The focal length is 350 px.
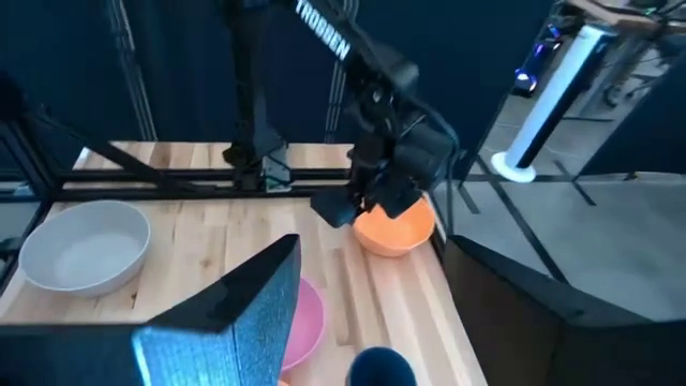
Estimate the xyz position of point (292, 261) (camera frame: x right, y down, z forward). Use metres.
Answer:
(-0.013, 0.017, 0.090)

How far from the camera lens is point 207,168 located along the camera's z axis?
28.90 inches

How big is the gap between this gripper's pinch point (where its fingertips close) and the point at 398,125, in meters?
0.32

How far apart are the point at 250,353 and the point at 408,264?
0.62 meters

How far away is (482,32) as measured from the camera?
1109 millimetres

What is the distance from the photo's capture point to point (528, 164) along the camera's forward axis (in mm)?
2196

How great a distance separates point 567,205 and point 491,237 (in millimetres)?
658

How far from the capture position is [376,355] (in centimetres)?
41.4

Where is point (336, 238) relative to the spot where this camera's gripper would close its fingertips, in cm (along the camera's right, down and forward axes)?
(-2.3, 6.8, 56.9)

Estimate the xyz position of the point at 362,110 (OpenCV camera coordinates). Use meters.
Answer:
(0.025, -0.102, 0.426)

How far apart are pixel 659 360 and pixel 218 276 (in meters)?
0.61

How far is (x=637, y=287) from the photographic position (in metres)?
1.72

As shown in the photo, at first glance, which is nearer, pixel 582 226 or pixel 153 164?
pixel 153 164

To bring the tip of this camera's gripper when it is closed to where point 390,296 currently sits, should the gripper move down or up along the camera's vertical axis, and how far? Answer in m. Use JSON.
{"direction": "down", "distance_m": 0.160}

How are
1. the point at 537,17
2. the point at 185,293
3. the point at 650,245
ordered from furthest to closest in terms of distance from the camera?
the point at 650,245 → the point at 537,17 → the point at 185,293

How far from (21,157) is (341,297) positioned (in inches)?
22.92

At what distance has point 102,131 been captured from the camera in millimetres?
1020

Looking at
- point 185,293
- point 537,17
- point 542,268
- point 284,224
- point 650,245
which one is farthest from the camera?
point 650,245

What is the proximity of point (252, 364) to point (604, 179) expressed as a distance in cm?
289.7

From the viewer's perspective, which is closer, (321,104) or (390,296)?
(390,296)

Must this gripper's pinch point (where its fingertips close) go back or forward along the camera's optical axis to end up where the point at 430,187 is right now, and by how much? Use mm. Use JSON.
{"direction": "forward", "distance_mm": 322}

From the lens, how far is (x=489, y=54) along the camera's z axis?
3.826 feet

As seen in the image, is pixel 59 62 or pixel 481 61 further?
pixel 481 61

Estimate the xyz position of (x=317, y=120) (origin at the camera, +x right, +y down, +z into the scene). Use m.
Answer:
(-0.078, -0.229, 1.086)

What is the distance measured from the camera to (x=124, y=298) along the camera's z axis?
0.54 metres

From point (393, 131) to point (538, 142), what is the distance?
6.162ft

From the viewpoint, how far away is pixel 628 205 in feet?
7.14
